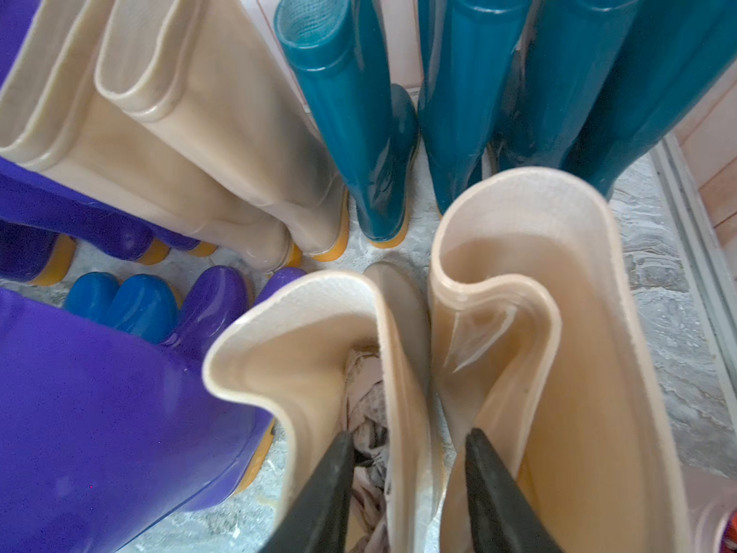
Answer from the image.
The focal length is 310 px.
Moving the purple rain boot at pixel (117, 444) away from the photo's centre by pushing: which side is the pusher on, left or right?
Right
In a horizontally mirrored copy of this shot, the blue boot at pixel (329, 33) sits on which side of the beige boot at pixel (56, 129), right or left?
Left
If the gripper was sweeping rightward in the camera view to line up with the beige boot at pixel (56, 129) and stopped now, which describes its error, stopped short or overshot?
Overshot
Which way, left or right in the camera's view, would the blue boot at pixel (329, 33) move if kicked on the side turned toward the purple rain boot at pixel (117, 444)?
Right
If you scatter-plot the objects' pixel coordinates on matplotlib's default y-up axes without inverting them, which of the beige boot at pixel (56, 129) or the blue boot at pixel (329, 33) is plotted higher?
The beige boot
